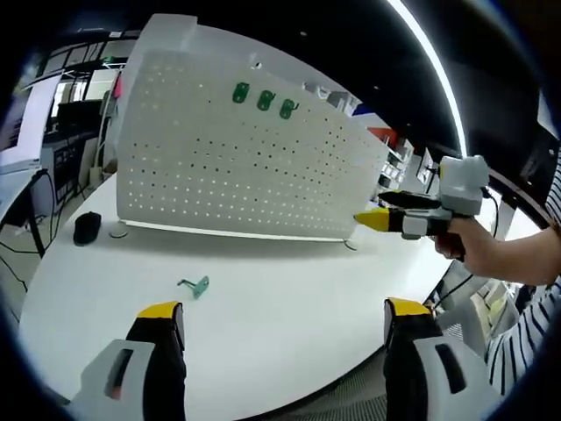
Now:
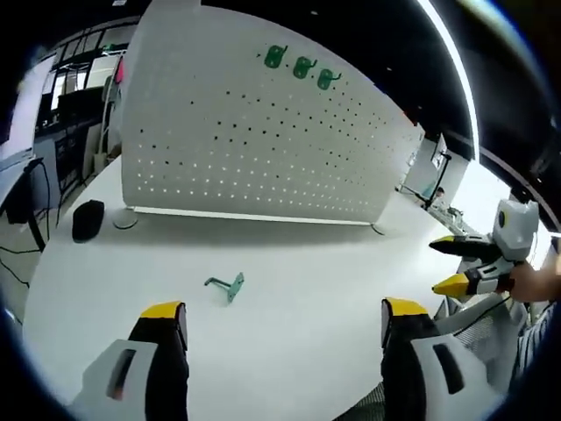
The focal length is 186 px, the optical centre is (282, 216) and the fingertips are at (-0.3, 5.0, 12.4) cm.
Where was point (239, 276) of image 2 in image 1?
[205, 279]
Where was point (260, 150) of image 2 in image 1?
[236, 176]
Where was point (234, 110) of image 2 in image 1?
[211, 141]
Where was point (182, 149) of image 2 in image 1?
[167, 174]
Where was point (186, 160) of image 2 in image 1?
[169, 183]
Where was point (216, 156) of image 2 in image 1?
[196, 181]
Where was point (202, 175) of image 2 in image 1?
[183, 197]
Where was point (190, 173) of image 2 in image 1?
[173, 194]
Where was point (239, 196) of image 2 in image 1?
[217, 215]
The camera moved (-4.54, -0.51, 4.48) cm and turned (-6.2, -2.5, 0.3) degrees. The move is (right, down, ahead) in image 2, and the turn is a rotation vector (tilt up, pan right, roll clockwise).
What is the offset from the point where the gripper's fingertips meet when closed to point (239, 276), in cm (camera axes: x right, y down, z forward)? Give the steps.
Match in image 1: (205, 279)
Lens distortion: too large to triangulate
Depth by eye: about 22.5 cm
Right of the camera: about -5.4 cm
Down from the camera: about 7.7 cm
Offset = (right, down, depth) - fingertips = (-5.4, 7.7, 22.5) - (-0.3, 5.0, 12.4) = (-5.1, 2.7, 10.1) cm
Between the fingers? no
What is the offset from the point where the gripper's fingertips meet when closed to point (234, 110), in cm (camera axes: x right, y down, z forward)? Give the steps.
Match in image 1: (211, 141)
Lens distortion: too large to triangulate
Depth by eye: about 25.3 cm
Right of the camera: about -7.6 cm
Down from the camera: about -16.8 cm
Offset = (right, down, depth) - fingertips = (-7.6, -16.8, 25.3) - (-0.3, 5.0, 12.4) = (-7.3, -21.8, 12.9) cm
Between the fingers? no
